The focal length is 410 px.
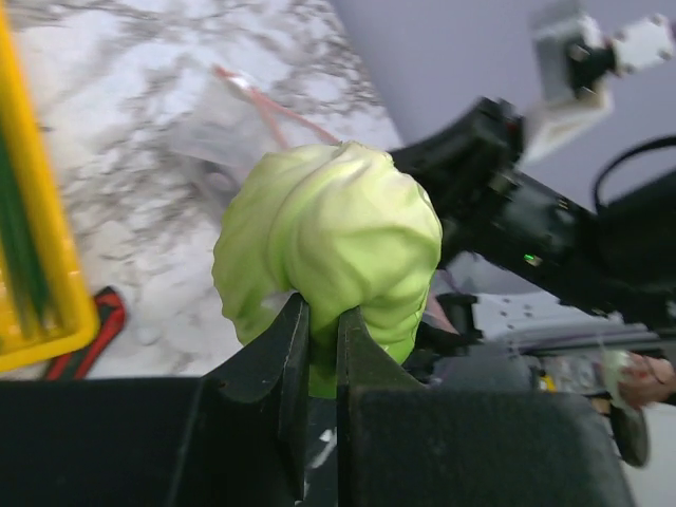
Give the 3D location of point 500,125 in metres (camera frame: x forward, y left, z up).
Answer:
(0.221, -0.085, 0.072)

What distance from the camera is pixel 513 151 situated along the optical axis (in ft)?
0.71

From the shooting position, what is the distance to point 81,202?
40.3cm

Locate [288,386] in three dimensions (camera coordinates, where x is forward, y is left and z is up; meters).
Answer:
(0.073, 0.009, -0.023)

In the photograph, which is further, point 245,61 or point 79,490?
point 245,61

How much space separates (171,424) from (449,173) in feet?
0.73

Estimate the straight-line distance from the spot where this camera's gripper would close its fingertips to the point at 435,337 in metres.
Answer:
0.45

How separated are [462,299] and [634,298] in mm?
317

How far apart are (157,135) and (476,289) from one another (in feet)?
2.19

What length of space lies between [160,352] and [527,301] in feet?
1.45

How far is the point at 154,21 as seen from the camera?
50.3cm

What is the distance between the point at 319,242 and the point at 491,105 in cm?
16.6

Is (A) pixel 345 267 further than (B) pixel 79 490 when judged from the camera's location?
Yes

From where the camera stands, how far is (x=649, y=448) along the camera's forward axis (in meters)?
1.72

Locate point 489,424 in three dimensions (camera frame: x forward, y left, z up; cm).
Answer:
(3.2, -1.2, -1.3)

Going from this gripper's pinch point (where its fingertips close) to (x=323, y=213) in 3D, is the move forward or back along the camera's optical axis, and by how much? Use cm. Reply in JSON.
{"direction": "back", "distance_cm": 2.2}

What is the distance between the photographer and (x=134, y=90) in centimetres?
46.6

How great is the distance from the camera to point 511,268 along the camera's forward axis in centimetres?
25.7

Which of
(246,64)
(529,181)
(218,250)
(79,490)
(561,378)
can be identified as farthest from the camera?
(561,378)

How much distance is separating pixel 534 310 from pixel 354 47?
0.58 m

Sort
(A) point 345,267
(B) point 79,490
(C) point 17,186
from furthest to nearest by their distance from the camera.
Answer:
(C) point 17,186
(A) point 345,267
(B) point 79,490

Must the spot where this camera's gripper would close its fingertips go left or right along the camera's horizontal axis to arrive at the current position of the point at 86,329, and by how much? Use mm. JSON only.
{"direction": "left", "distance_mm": 197}

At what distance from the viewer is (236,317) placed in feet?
0.49

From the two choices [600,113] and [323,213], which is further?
[600,113]

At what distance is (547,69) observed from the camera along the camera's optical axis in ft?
0.62

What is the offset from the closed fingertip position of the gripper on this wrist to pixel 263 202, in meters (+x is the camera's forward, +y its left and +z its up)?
(-0.008, 0.020, 0.038)

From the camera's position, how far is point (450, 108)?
2.513 ft
